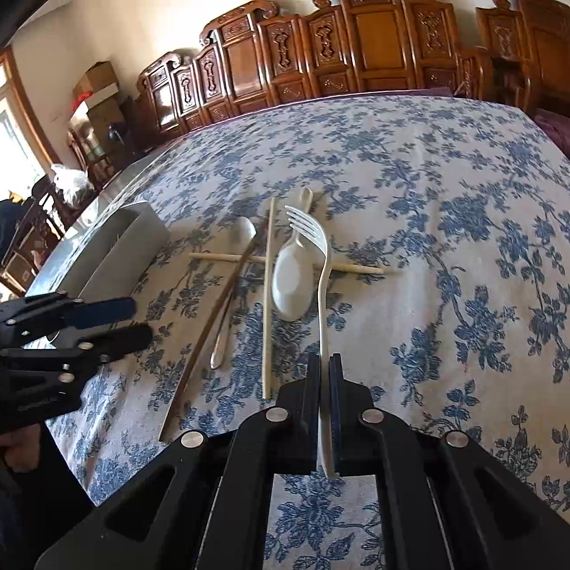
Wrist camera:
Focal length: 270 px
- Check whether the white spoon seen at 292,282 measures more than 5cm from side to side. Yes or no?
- No.
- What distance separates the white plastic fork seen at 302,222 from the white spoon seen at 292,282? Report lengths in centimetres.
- 4.8cm.
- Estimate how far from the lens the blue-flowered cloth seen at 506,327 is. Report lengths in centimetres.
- 14.1cm.
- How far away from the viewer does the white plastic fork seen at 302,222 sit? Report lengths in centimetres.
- 19.8cm.
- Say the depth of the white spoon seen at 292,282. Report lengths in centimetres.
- 18.4cm.
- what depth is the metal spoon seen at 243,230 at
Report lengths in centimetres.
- 26.0cm.
